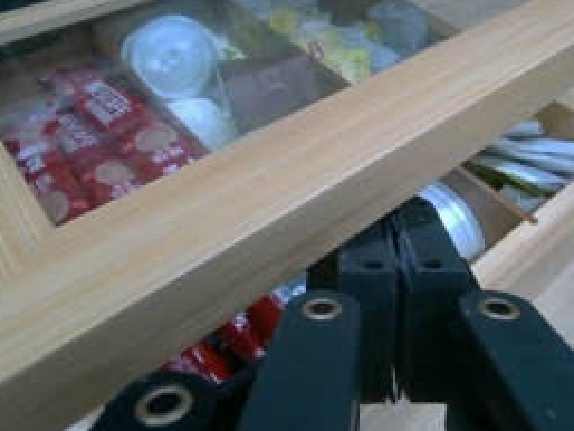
Prompt: Need depth of the surface at (x=130, y=380) from the camera. Roughly is fine.
Response: 73 millimeters

Prompt: Which one's further back, the surface at (x=349, y=253) or the surface at (x=54, y=10)?
Response: The surface at (x=54, y=10)

Prompt: Estimate depth: the surface at (x=152, y=295). Roughly is fine.
Response: 68 millimeters

Prompt: Tell me how far into the scene the surface at (x=479, y=101) sits, measured from the camera. Roughly is fine.
Response: 91 millimeters

Prompt: What's the distance to the surface at (x=467, y=106) from the camera position? Roughly is fine.
Response: 90 millimeters

Prompt: The surface at (x=479, y=101) and the surface at (x=199, y=394): distance? Roughly is fine.
Response: 72 millimeters

